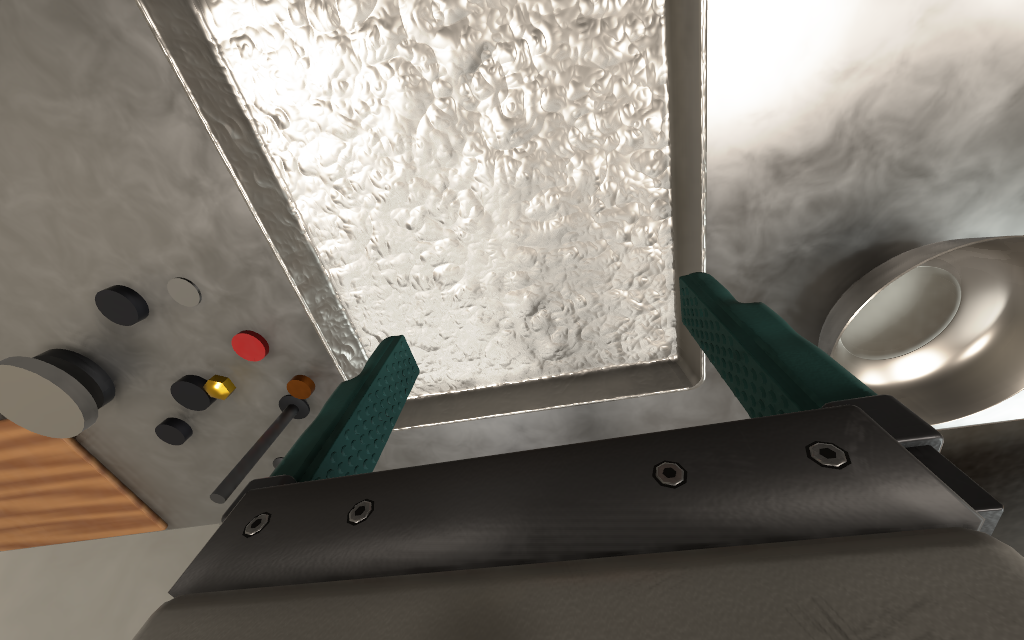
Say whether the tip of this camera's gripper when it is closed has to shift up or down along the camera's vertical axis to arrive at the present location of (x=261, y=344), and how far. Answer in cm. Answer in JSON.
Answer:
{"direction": "down", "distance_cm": 3.5}

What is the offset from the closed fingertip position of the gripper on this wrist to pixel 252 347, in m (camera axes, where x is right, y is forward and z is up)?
(-0.415, 0.430, -0.040)

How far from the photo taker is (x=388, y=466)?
27.93 inches

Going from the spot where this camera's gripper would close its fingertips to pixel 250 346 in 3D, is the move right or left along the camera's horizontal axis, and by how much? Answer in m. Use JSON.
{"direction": "left", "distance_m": 0.418}

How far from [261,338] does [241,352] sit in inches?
1.72

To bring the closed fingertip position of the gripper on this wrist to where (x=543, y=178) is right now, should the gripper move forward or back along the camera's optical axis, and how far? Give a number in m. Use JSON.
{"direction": "forward", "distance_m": 0.292}

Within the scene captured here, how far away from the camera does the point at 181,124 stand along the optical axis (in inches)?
17.48

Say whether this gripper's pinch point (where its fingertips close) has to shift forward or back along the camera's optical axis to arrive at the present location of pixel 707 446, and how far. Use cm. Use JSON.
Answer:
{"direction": "back", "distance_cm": 9.5}

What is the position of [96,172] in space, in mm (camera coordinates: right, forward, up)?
(-531, 477, 188)

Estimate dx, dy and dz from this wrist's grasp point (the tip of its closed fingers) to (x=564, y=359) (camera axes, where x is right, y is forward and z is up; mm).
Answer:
(69, 412, -57)

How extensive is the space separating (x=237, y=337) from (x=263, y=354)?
4.4 centimetres

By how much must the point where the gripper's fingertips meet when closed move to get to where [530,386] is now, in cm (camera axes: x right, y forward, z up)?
(1.8, 42.7, -10.0)

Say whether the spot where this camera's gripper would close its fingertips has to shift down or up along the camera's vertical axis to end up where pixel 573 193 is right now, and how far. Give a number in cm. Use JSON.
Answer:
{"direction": "up", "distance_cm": 15.6}

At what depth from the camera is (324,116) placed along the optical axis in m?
0.43

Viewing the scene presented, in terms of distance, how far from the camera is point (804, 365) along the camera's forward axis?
0.08 metres

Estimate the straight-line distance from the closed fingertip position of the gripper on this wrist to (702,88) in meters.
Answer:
0.34

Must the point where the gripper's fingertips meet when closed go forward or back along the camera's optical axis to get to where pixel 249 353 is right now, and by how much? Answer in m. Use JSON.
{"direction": "forward", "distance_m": 0.435}

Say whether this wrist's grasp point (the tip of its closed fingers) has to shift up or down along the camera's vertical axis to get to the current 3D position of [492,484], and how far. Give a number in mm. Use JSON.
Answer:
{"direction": "down", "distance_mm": 24}

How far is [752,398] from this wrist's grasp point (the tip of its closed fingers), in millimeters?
79

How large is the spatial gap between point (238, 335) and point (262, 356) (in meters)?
0.05
